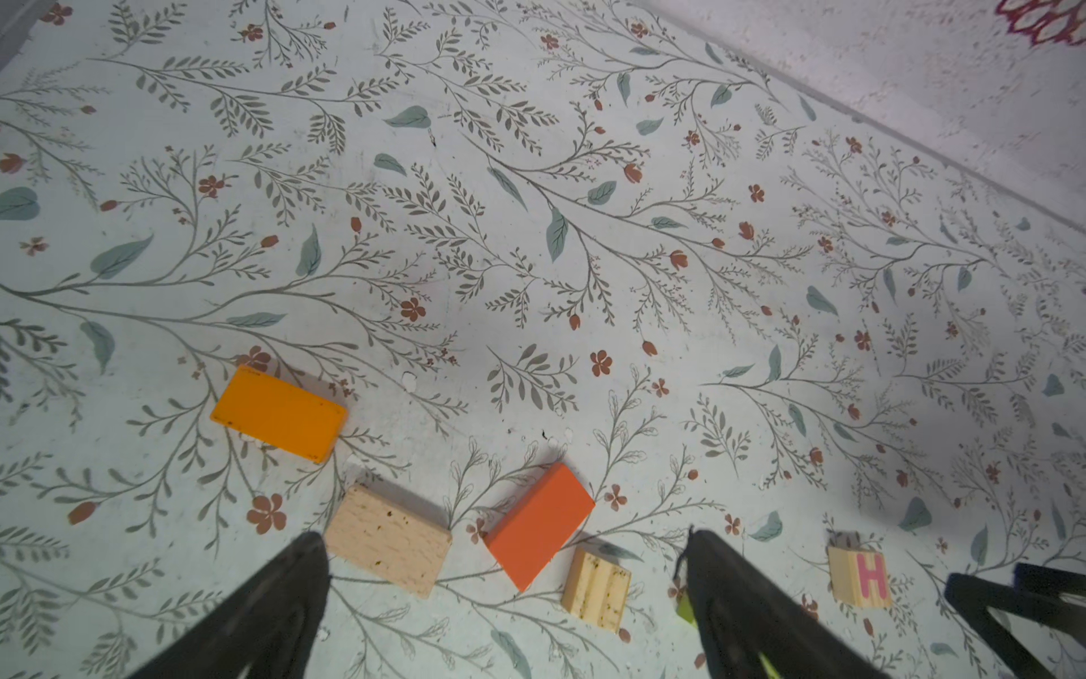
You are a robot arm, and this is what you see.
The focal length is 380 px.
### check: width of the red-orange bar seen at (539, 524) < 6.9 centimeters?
Yes.

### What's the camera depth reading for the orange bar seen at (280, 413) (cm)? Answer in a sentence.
In camera coordinates, the orange bar seen at (280, 413) has a depth of 19.7 centimeters.

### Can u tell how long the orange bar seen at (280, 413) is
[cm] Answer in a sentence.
The longest measurement of the orange bar seen at (280, 413) is around 6.0 centimeters.

